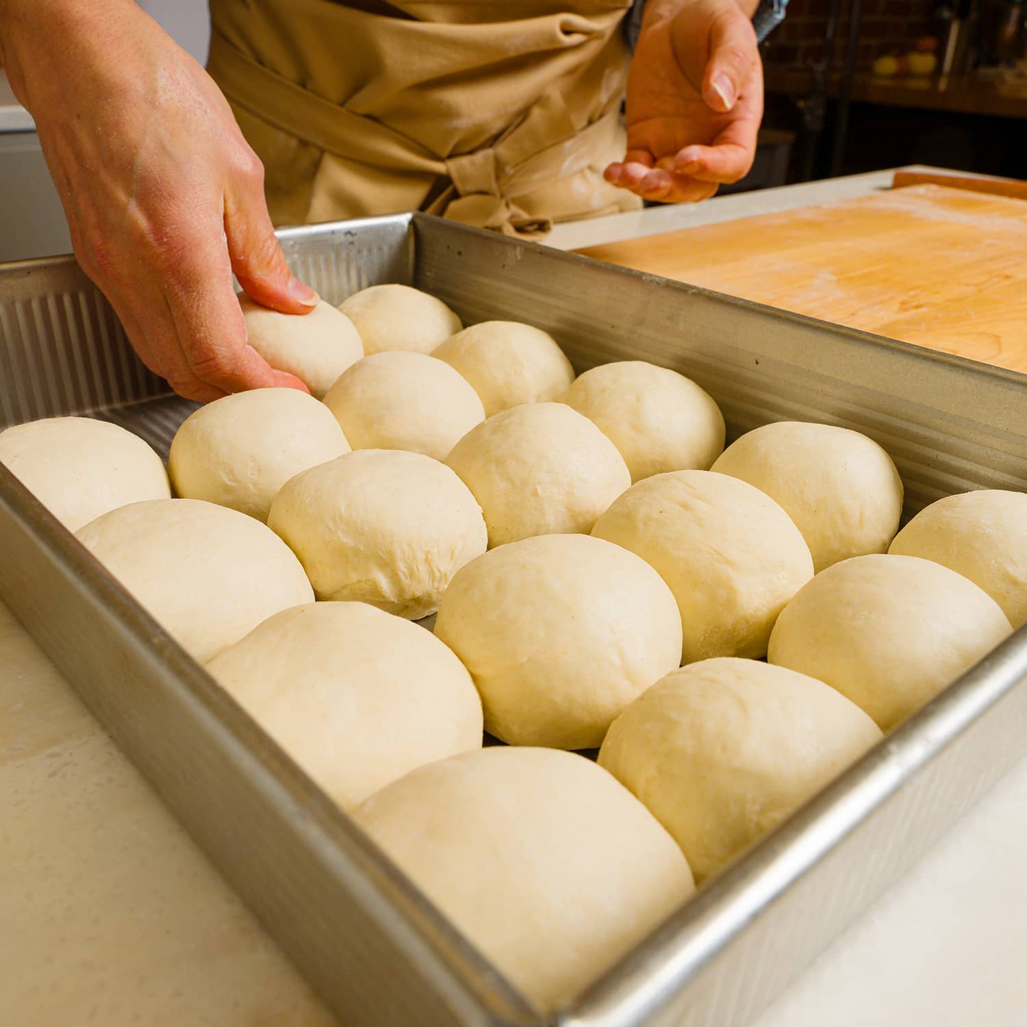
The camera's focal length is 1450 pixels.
Q: For my lab report, what is the width of the pale dough ball at (534, 860)? Answer in centimeters.
A: 6.7
Q: depth from camera for the pale dough ball at (534, 860)
Answer in centimeters.
A: 31.2
